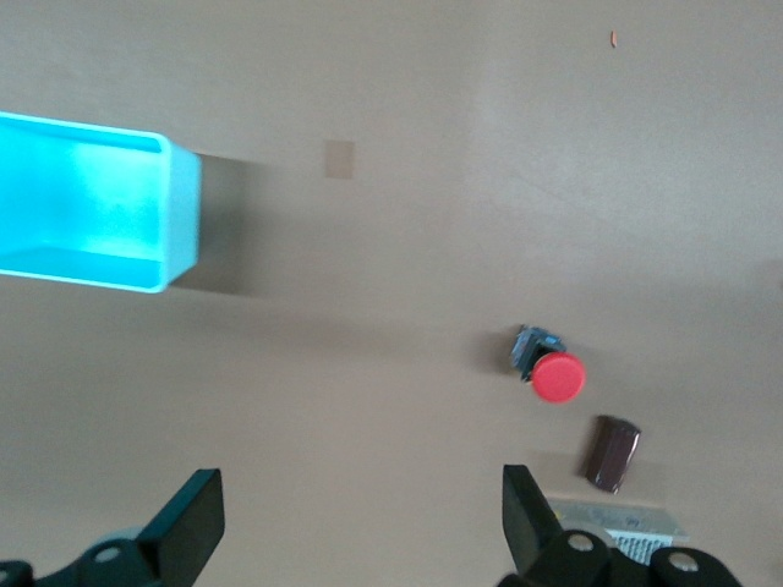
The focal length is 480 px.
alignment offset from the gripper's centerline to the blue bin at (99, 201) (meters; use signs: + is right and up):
-0.235, 0.123
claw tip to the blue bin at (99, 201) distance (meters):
0.356
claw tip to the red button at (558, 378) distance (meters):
0.218
